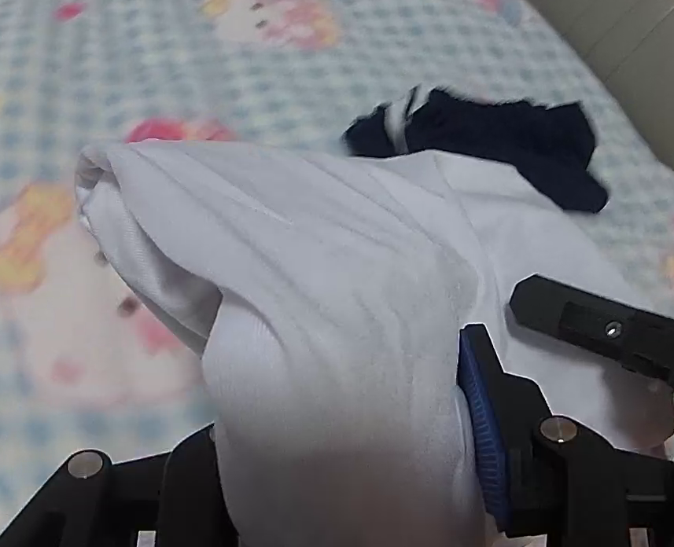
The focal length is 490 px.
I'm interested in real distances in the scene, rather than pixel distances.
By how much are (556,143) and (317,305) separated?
39.1 centimetres

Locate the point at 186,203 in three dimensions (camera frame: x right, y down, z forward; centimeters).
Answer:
(-3.4, -1.5, 10.5)

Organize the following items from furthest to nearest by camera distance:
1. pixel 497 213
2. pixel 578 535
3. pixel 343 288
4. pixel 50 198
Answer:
pixel 50 198, pixel 497 213, pixel 343 288, pixel 578 535

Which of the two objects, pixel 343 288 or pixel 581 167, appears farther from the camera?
pixel 581 167

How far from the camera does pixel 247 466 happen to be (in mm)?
75

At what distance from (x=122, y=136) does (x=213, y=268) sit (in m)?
0.276

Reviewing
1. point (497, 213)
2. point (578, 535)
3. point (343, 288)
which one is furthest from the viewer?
point (497, 213)

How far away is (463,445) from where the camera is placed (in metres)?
0.092

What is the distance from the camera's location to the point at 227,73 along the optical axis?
1.342ft

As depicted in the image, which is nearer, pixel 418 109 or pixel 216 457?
pixel 216 457

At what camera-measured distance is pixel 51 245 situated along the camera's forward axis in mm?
253

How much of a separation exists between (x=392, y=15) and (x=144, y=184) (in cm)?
49.3

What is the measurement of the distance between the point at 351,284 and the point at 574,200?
348 millimetres

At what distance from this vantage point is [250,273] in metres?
0.092

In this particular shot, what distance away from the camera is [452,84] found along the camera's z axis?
18.52 inches

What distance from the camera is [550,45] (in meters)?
0.558

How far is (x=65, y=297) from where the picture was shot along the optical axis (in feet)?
0.790

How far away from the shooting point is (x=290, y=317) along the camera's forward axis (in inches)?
3.40

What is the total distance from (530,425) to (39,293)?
0.253 m

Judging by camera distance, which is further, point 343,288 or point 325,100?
point 325,100

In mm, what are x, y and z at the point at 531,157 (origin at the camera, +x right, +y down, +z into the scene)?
(162, -95, 374)

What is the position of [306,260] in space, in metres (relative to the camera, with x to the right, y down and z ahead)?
(-0.006, -0.003, 0.099)
